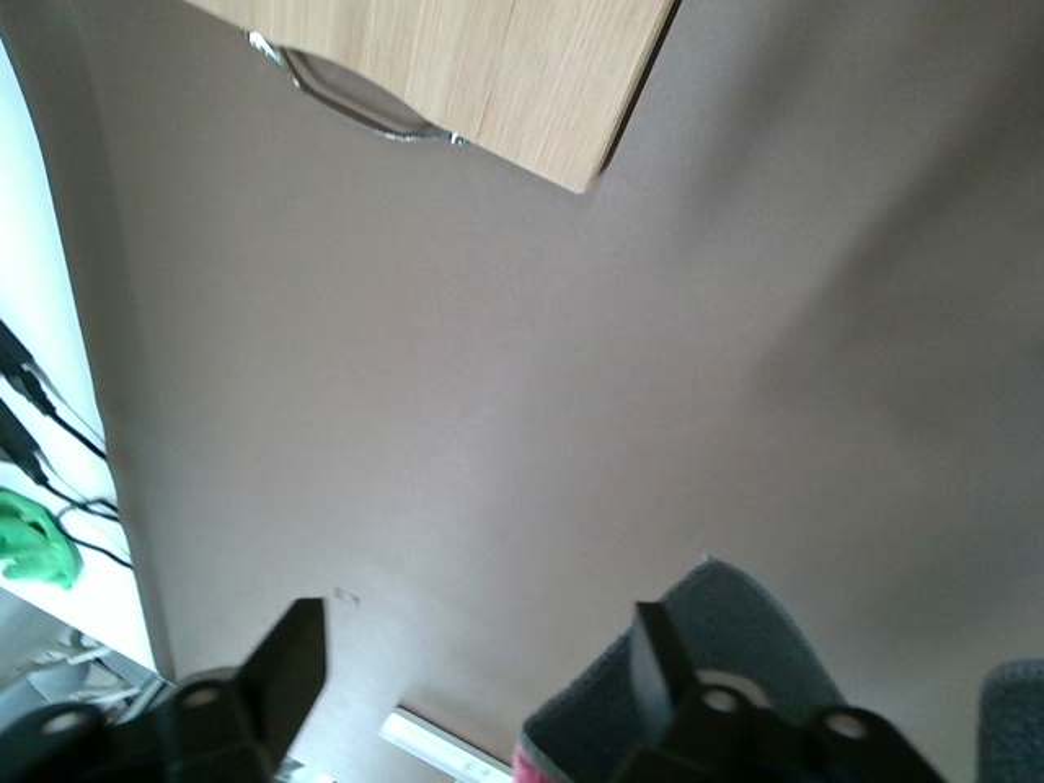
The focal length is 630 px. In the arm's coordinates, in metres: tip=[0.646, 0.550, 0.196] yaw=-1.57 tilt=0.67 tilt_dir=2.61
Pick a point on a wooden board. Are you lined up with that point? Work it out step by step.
Wooden board: pixel (530, 77)
Where the gripper would land if it went straight down: (651, 276)
Gap right in the image ≈ -0.057 m
Gap up in the image ≈ 0.089 m
Image right, in the arm's axes = (cos(yaw), sin(yaw)) = (cos(-1.57), sin(-1.57)) = (0.001, -1.000)
Image up, in the arm's axes = (-sin(yaw), cos(yaw)) = (1.000, 0.001)
Move = gap right · image right + gap up · image up = -0.057 · (0.001, -1.000) + 0.089 · (1.000, 0.001) = (0.089, 0.057) m
Goal = tip + move = (0.646, 0.550) + (0.089, 0.057) = (0.735, 0.607) m
Distance to move = √(0.089² + 0.057²) = 0.106 m
Lined up (within 0.02 m)? 0.106 ≥ 0.02, so no
